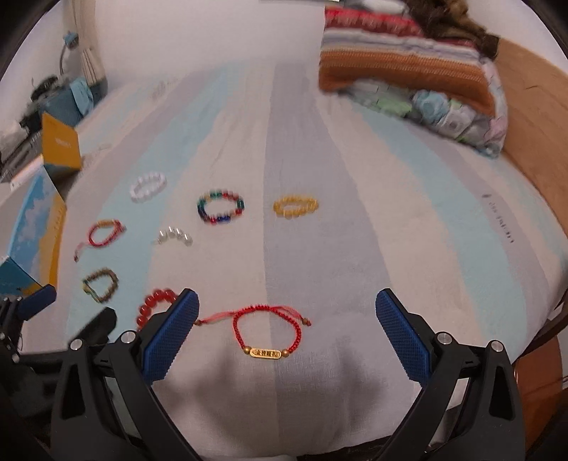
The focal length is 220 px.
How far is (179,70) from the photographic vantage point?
834 mm

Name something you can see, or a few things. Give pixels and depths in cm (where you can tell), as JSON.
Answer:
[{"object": "red cord bracelet", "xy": [268, 330]}, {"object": "bed", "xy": [355, 213], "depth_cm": 31.0}]

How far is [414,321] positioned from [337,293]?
15.9 centimetres

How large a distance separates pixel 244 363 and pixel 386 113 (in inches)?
32.03

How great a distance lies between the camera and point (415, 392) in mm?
158

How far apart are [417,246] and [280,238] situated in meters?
0.195

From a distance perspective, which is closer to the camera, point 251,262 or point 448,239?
point 251,262

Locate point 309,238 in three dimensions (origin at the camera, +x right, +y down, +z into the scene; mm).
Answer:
(25, 9, 277)

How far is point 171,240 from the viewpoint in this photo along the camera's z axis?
0.256 m

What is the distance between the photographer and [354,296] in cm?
23.1

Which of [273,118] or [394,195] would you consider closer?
[394,195]

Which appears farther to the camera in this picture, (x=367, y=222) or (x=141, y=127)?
(x=141, y=127)

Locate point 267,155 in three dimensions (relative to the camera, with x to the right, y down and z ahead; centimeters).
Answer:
(-4.3, -14.3, 39.3)

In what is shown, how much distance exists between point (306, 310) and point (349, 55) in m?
0.784

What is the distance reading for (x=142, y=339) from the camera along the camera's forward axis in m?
0.062

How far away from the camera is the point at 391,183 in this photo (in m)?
0.363

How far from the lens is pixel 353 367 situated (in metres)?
0.182

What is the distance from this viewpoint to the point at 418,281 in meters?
0.242
